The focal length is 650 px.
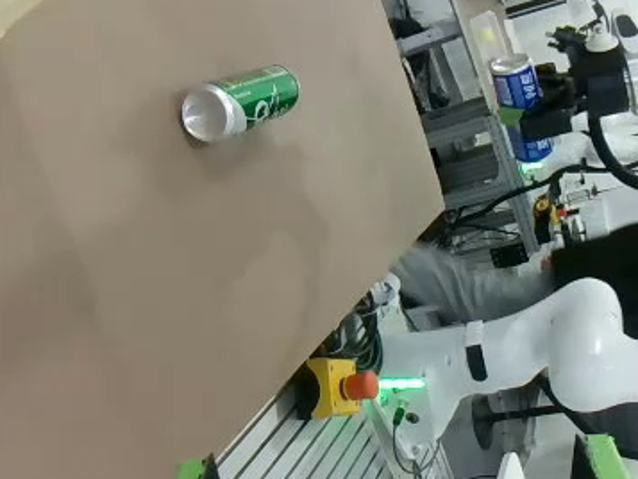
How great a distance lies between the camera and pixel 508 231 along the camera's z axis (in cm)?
270.8

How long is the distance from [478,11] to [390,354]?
1966mm

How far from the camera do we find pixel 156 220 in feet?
1.616

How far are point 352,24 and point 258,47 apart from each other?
0.966ft

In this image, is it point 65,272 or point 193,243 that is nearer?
point 65,272

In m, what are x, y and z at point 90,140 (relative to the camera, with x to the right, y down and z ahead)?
(-0.166, -0.073, 0.448)

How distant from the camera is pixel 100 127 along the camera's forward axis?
459 millimetres

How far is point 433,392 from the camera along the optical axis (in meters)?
0.975

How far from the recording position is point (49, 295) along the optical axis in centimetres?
39.1

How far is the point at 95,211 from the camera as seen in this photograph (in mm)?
441

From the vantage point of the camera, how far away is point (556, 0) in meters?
3.706

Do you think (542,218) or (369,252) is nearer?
(369,252)

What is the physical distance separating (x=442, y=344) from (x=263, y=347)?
1.571ft

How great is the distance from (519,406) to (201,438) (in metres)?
3.413

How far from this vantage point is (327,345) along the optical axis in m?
0.901

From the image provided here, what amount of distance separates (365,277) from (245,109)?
1.014 ft

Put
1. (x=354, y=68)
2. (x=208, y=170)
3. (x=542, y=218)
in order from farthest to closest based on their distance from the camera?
(x=542, y=218), (x=354, y=68), (x=208, y=170)

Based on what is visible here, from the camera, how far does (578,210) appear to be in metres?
2.808

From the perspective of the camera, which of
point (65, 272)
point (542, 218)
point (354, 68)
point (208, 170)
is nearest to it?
point (65, 272)

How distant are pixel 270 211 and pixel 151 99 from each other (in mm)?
177

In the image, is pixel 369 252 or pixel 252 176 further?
pixel 369 252

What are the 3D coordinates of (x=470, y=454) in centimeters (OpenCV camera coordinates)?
(83.6, 118.9, 337.3)

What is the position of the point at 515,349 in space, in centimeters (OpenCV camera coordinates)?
(29.0, 16.1, 91.7)
